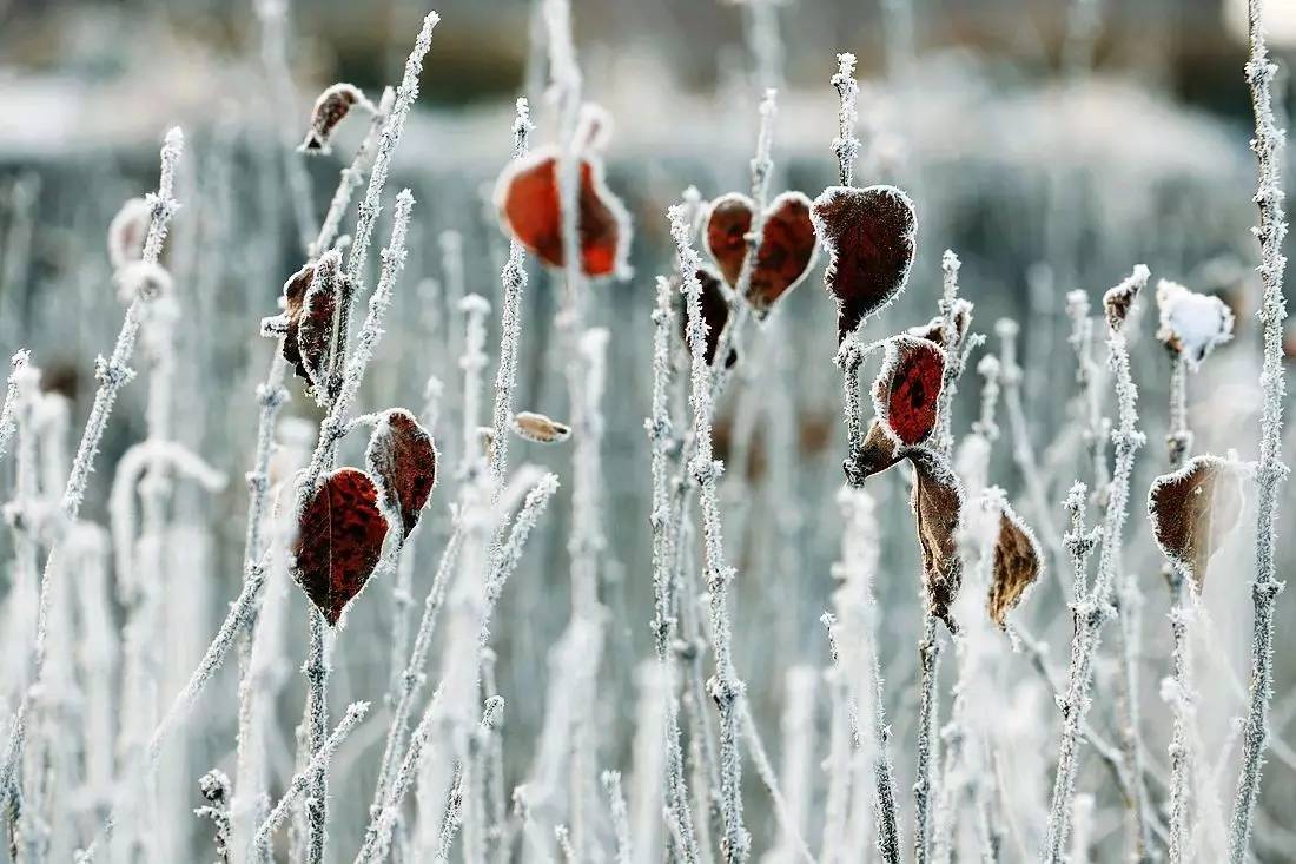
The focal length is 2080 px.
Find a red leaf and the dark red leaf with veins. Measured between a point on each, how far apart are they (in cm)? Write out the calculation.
Red leaf: at (338, 541), depth ≈ 54.7 cm
Dark red leaf with veins: at (865, 248), depth ≈ 54.7 cm
Gap across the image ≈ 15.8 cm
Depth gap = 54.7 − 54.7 = 0.0 cm
Straight-line distance = √(gap across the image² + depth gap²) = √(15.8² + 0.0²) = 15.8 cm
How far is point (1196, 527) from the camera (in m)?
0.565
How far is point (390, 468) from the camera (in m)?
0.551
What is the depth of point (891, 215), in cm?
54.6
